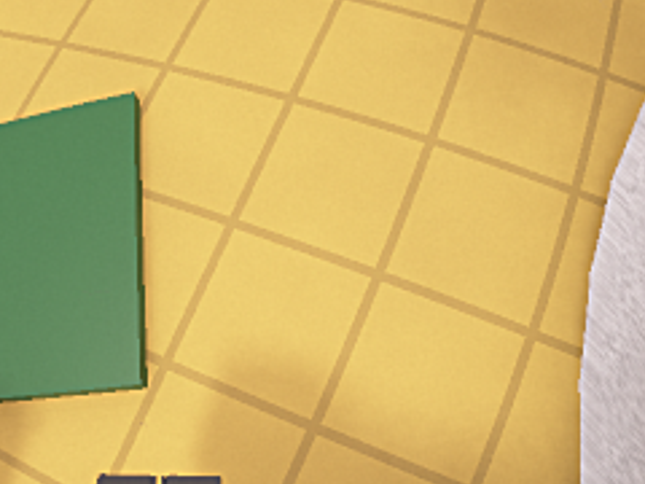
Question: Find the distance between the tile at pixel (14, 264) and the camera. Give it in cm. Use a full sentence.
Answer: The tile at pixel (14, 264) lies at roughly 14.5 centimeters from the camera.

Question: Quick one: depth of pixel (592, 138)? Give it in cm. Use a full sentence.
Answer: The distance from the camera to pixel (592, 138) is 14.9 centimeters.

Question: Pixel (114, 342) vs pixel (151, 65): is the first one farther from the camera? Answer yes or no.
Answer: No

Question: Please tell me the depth of pixel (299, 318) as seen from the camera. Give it in cm. Use a full sentence.
Answer: Pixel (299, 318) is at a depth of 14.0 centimeters.

Question: For pixel (165, 47) and pixel (151, 272), which is farther from the camera? Use a full sentence.
Answer: Depth comparison of pixel (165, 47) and pixel (151, 272): the farther is pixel (165, 47).

Question: How far away from the viewer does pixel (385, 79) sit? Give it in cm. Use a full sentence.
Answer: From where the picture was taken, pixel (385, 79) is about 15.9 centimeters away.

Question: What's the 3D distance pixel (385, 79) to the tile at pixel (14, 264)? Give it in cm. Use a full sentence.
Answer: As the crow flies, pixel (385, 79) to the tile at pixel (14, 264) is 9.4 centimeters.

